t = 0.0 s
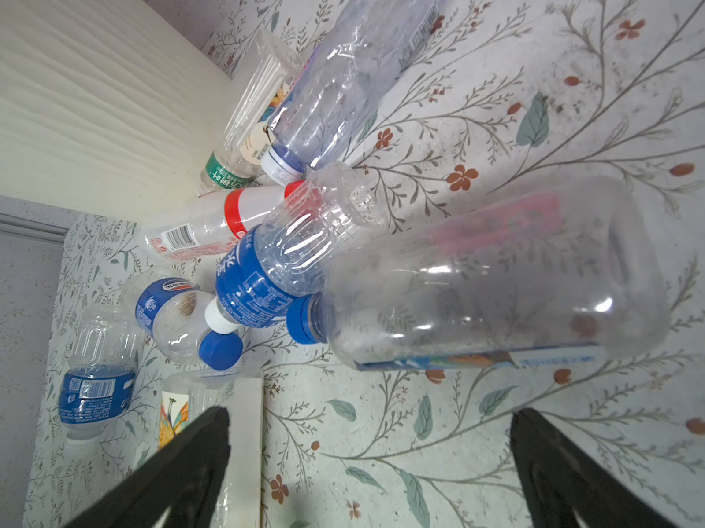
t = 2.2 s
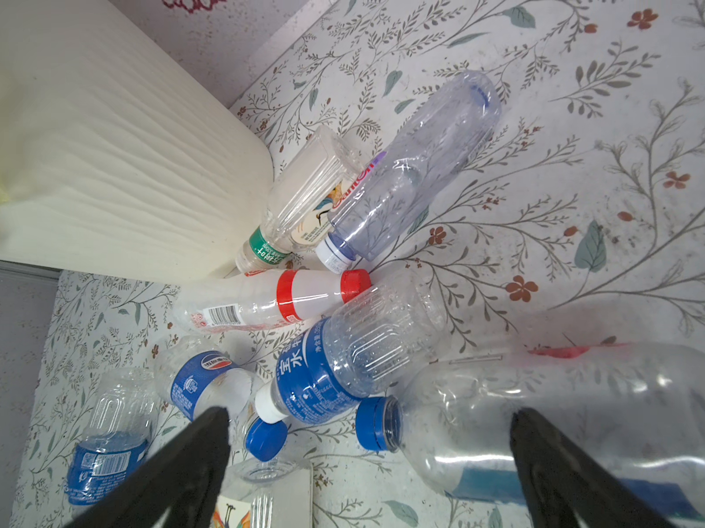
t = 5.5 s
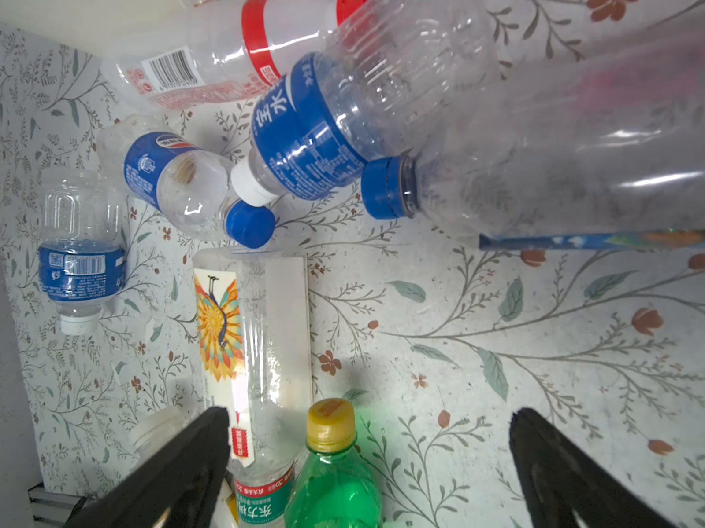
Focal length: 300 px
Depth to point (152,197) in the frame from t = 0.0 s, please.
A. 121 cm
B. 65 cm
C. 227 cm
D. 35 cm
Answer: D. 35 cm
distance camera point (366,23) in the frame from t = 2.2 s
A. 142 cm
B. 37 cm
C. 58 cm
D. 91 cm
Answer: B. 37 cm
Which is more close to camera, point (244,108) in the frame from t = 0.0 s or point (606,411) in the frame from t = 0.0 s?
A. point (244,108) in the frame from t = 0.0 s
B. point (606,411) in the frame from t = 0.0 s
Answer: B. point (606,411) in the frame from t = 0.0 s
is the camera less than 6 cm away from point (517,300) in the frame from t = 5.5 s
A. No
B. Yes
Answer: A. No
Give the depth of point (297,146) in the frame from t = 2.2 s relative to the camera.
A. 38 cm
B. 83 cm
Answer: A. 38 cm
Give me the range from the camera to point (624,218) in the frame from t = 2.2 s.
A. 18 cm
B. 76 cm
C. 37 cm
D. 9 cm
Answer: A. 18 cm
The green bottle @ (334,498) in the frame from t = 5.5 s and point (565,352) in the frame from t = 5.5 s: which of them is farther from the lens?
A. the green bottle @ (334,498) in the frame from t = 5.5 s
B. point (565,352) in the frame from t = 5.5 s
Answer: A. the green bottle @ (334,498) in the frame from t = 5.5 s
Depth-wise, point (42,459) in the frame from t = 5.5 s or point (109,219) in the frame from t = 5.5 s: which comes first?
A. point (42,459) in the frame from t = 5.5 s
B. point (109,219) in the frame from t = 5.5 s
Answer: B. point (109,219) in the frame from t = 5.5 s
